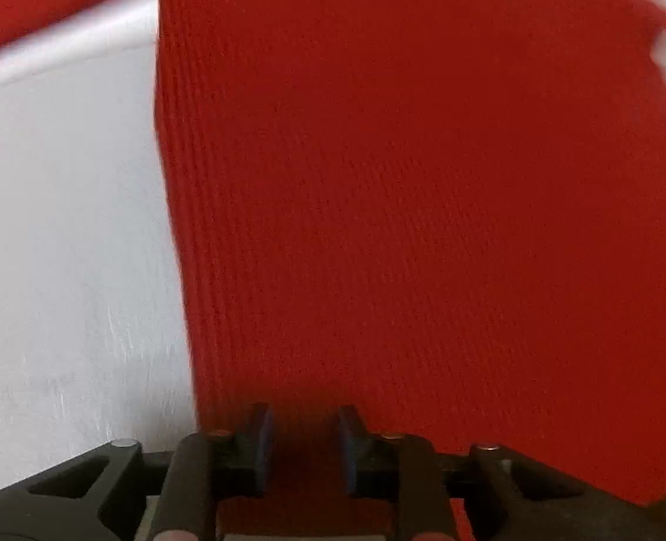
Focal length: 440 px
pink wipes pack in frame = false
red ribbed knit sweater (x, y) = [409, 180]
